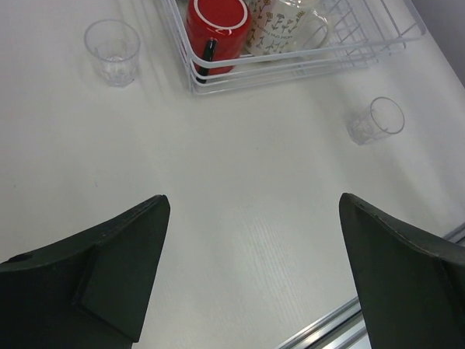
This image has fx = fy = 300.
(1) Which direction and how far sideways to align the fingertips with the white patterned mug seen at (x=282, y=6)? Roughly is fine. Tell me briefly.
Solution: From here, 36 mm to the right.
(2) gap between jaw tips and the red mug seen at (x=218, y=16)? Roughly is fine. Answer in a sentence.
Solution: The fingertips are 313 mm from the red mug seen at (x=218, y=16).
(3) Along the gripper's forward direction, how far do the fingertips have left to the white patterned mug seen at (x=282, y=6)? Roughly is fine. Tell me briefly.
Solution: Still 326 mm.
